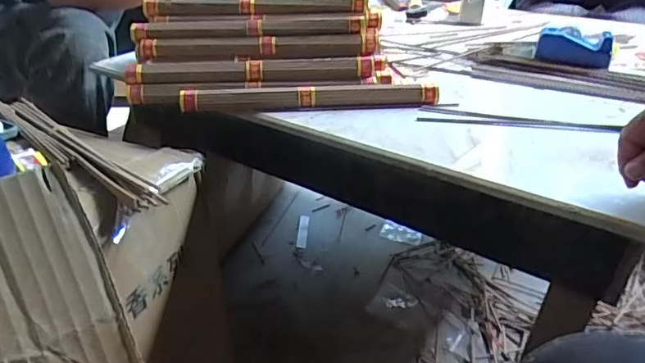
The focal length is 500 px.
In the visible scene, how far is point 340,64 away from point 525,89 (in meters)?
0.253

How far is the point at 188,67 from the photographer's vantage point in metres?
0.639

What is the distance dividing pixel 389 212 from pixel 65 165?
0.369 m

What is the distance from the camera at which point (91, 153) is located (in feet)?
1.775

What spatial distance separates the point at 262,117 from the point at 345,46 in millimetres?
152

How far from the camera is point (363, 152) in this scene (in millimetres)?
542

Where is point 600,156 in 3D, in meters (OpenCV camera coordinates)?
(0.275, -0.025, 0.520)

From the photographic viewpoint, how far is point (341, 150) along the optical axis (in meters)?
0.557

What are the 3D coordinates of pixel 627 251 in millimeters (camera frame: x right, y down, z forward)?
(268, 62, 464)

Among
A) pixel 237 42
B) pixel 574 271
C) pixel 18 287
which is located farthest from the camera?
pixel 237 42

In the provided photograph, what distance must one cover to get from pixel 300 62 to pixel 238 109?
0.102 m

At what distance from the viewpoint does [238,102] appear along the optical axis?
0.611m

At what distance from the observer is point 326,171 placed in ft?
1.924

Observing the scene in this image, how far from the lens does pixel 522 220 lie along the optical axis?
19.54 inches

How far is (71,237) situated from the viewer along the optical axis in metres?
0.242

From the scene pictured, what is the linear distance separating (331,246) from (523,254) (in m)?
0.612

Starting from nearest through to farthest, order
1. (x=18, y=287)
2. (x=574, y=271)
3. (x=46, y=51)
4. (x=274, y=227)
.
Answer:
(x=18, y=287) → (x=574, y=271) → (x=46, y=51) → (x=274, y=227)

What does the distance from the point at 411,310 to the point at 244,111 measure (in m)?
0.507

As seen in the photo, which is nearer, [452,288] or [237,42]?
[237,42]

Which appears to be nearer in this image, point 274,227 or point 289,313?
point 289,313

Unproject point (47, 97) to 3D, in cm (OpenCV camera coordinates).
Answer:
(-45.2, -13.9, 80.3)

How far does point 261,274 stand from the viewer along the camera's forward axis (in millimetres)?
1017

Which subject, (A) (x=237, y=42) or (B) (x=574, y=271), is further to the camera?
(A) (x=237, y=42)
